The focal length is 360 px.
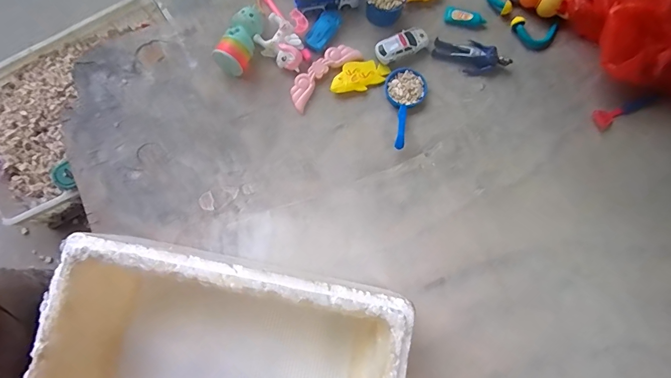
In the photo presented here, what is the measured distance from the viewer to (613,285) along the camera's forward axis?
0.54 metres

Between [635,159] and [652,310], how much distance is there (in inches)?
8.83

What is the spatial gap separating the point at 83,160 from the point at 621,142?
857mm

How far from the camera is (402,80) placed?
0.59 meters

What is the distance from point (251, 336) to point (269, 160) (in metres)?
0.27

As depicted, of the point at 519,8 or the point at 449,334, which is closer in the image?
the point at 449,334

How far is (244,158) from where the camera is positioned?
0.59 m

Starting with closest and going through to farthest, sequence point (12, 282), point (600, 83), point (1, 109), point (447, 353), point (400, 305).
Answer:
point (400, 305) → point (447, 353) → point (600, 83) → point (12, 282) → point (1, 109)

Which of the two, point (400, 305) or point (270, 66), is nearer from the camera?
point (400, 305)

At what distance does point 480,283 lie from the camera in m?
0.54

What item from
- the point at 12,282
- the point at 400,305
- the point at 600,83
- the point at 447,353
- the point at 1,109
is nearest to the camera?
the point at 400,305

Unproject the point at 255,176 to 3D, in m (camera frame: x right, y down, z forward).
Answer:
(-0.129, -0.020, 0.586)

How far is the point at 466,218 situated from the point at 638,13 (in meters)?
0.36

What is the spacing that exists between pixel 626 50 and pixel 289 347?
644 millimetres

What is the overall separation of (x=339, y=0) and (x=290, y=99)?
0.18 metres

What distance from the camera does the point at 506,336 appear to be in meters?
0.53

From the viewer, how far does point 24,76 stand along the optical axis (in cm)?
102.1

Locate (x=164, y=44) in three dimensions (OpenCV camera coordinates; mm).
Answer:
(-294, -249, 628)

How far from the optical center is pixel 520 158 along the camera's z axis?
0.58m

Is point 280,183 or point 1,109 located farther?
point 1,109

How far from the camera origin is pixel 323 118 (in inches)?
23.56

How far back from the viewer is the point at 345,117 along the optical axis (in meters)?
0.60

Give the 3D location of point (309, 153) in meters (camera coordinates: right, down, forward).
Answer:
(-0.042, -0.057, 0.590)
